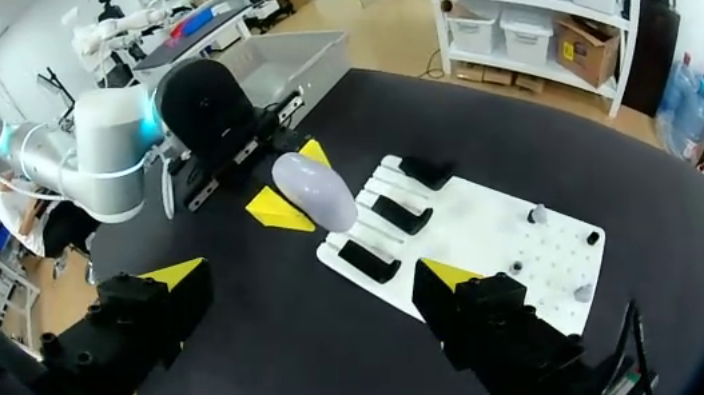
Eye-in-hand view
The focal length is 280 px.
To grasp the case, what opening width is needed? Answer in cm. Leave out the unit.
2.7

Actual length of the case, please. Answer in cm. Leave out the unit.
5.5

